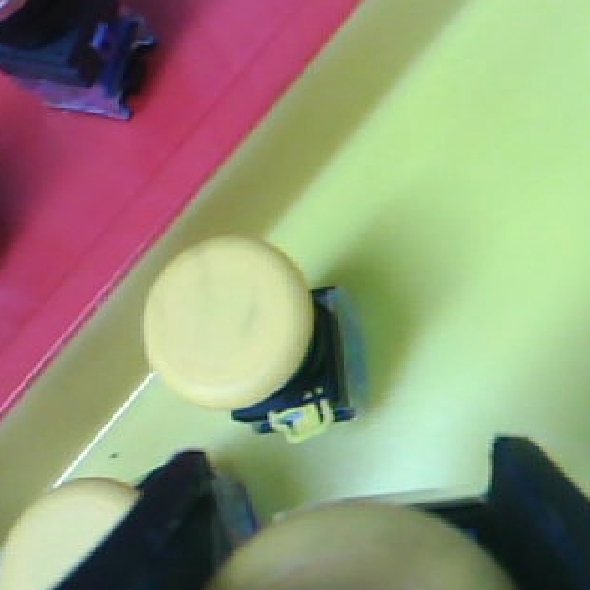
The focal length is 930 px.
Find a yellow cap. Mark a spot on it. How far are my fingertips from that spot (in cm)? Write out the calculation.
Where the fingertips would meet: at (367, 519), depth ≈ 11.7 cm
Yellow cap: at (229, 312), depth ≈ 19.9 cm
Ahead = object depth − fingertip depth = 19.9 − 11.7 = 8.2 cm
Right of the fingertips ≈ -2.7 cm
Down from the fingertips ≈ -2.1 cm
Distance = √(ahead² + right² + down²) = √(8.2² + (-2.7)² + (-2.1)²) = 8.9 cm
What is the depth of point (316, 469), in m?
0.262
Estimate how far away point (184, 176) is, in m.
0.259
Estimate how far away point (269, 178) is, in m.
0.273
